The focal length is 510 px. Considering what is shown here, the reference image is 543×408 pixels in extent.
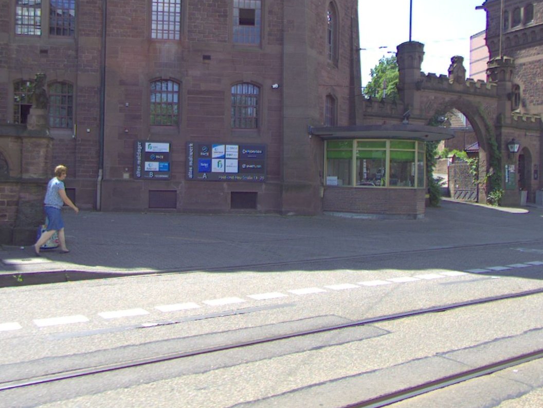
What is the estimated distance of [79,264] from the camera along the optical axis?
7.73 meters

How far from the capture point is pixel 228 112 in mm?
18634

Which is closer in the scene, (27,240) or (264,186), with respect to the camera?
(27,240)

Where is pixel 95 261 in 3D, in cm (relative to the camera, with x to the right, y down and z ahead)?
(-299, 94, 833)

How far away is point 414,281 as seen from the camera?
8.11 m

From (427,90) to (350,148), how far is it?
31.1ft

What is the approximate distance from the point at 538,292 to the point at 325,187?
12.3 metres

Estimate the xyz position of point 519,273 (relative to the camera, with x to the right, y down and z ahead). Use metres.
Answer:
(4.01, 1.08, 9.15)

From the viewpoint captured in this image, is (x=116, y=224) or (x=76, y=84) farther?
(x=76, y=84)

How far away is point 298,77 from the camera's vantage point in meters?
18.9

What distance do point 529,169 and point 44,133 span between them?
2847 cm

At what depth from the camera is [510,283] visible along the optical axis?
823 centimetres

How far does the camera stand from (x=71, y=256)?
8.37m

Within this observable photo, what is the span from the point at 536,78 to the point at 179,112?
21.8 metres

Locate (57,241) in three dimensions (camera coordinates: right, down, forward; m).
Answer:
(-3.93, 0.67, 8.89)

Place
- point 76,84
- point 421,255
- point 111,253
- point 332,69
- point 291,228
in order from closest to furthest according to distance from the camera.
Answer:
point 111,253, point 421,255, point 291,228, point 76,84, point 332,69

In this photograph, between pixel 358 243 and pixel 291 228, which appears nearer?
pixel 358 243

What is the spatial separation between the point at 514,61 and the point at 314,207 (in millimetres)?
19340

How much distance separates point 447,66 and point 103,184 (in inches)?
744

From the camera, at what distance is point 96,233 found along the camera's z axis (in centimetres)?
1106

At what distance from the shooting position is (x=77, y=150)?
1729 centimetres

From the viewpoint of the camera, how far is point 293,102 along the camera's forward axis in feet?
61.7

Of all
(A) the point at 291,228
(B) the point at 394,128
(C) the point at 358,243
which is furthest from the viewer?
(B) the point at 394,128
